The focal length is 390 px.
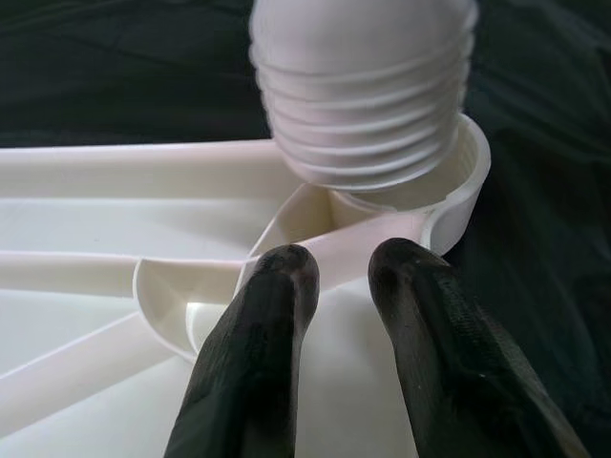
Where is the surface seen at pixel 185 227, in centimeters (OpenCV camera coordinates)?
(-5.9, 0.0, 18.6)

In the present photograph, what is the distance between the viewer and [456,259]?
16.2 cm

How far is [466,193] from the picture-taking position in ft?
0.45

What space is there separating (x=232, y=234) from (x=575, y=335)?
0.14m

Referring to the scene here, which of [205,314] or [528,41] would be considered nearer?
[205,314]

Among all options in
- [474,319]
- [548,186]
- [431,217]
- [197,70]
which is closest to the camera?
[474,319]

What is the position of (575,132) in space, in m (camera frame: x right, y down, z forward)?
(0.135, -0.049, 0.194)

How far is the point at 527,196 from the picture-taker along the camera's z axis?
0.18 m

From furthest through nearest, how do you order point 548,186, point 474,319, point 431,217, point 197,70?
point 197,70 > point 548,186 > point 431,217 > point 474,319

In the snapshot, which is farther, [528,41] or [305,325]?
[528,41]

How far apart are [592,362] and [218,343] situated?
0.446 ft

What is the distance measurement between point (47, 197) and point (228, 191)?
4.38 inches

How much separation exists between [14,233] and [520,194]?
25.4 centimetres

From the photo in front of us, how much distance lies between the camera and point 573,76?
21.7cm

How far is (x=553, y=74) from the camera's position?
0.722ft

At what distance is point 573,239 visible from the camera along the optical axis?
0.532ft

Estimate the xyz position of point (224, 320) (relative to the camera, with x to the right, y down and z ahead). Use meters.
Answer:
(-0.015, 0.016, 0.069)

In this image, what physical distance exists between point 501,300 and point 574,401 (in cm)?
3.9

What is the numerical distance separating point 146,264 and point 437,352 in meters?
0.12

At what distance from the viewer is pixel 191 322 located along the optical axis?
150 millimetres

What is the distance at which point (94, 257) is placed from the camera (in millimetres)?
150

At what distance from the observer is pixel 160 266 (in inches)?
5.80

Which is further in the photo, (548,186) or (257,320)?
(548,186)
